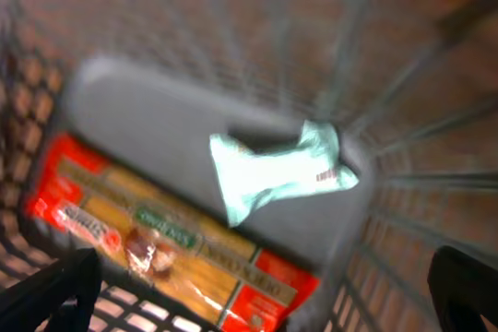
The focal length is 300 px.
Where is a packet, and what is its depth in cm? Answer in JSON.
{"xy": [241, 287], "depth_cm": 28.4}
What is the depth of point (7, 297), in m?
0.054
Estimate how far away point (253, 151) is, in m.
0.326
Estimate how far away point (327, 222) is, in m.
0.314
